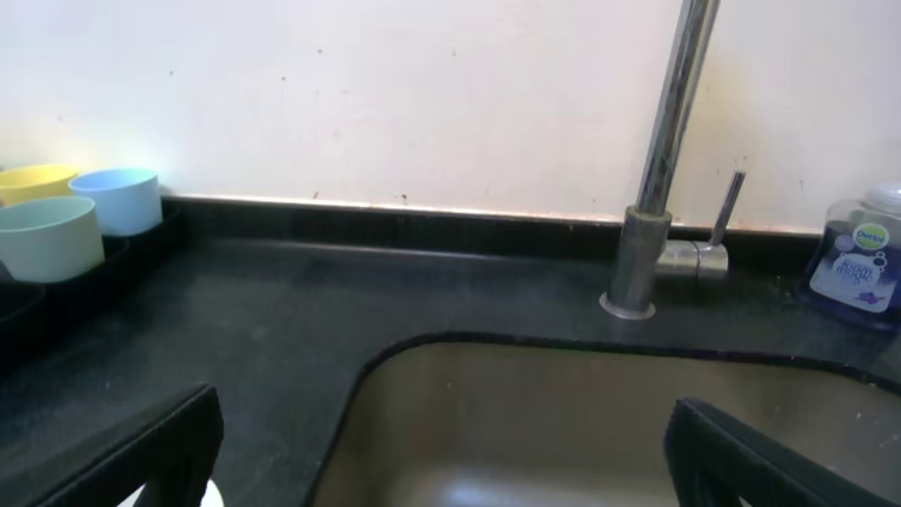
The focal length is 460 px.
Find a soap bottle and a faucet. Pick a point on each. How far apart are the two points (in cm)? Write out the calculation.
Soap bottle: at (852, 275), depth ≈ 40.2 cm
Faucet: at (652, 255), depth ≈ 37.9 cm
Difference across the image ≈ 18.8 cm
Depth difference = 40.2 - 37.9 = 2.3 cm
Straight-line distance = √(difference across the image² + depth difference²) = √(18.8² + 2.3²) = 18.9 cm
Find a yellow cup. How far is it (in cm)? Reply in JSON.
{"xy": [35, 182], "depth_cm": 46.2}
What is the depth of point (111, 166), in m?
0.51
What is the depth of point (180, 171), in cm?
50.5
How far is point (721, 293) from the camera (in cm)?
44.2
